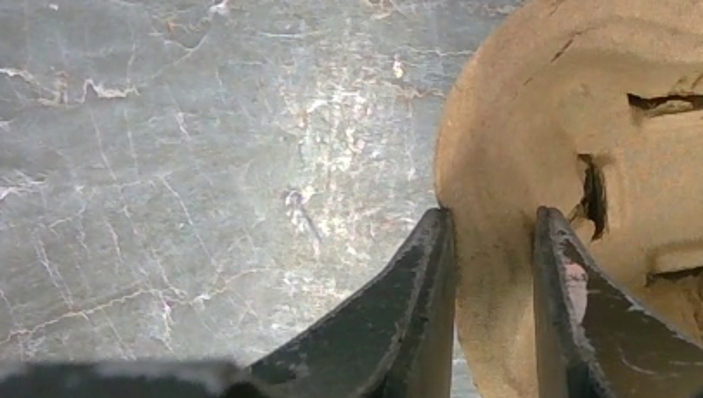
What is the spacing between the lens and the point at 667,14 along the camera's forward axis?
0.128 metres

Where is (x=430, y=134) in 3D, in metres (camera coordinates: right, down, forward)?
(0.023, -0.019, 0.218)

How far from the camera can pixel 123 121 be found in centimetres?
23.9

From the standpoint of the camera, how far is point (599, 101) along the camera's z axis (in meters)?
0.160

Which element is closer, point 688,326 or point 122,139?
point 688,326

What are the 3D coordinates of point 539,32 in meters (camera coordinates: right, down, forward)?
(0.035, -0.031, 0.135)

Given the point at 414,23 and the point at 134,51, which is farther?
the point at 134,51

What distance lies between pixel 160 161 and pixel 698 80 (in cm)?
15.9

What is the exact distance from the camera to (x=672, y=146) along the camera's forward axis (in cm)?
16.5

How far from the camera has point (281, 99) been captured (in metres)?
0.225

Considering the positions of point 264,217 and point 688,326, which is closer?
point 688,326

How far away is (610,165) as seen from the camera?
0.168 meters

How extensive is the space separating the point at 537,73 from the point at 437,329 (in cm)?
6.6

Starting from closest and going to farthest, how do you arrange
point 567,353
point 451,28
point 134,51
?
1. point 567,353
2. point 451,28
3. point 134,51

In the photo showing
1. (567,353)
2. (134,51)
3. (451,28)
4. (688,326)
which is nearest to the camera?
(567,353)

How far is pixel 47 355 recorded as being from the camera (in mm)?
269

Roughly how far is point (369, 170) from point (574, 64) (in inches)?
3.68

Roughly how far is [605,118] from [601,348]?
97mm

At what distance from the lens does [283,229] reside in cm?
23.8

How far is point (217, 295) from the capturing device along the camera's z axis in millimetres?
249

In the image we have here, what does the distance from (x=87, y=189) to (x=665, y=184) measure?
172 mm

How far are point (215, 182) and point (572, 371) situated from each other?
0.177 m

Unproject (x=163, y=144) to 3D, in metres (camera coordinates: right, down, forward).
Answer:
(-0.055, -0.017, 0.238)
